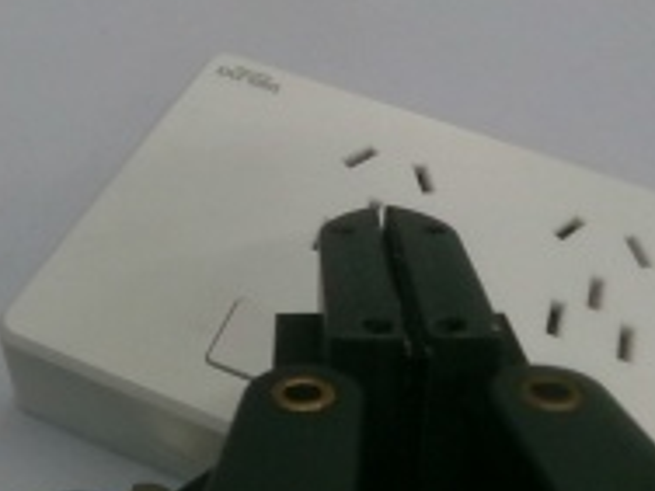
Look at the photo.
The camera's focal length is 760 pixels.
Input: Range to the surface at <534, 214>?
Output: 0.152 m
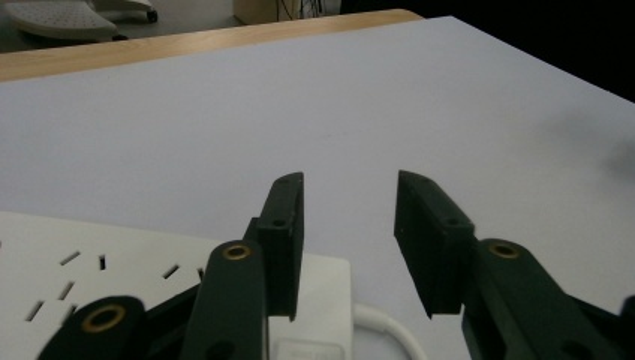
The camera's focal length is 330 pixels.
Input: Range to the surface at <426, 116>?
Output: 0.323 m
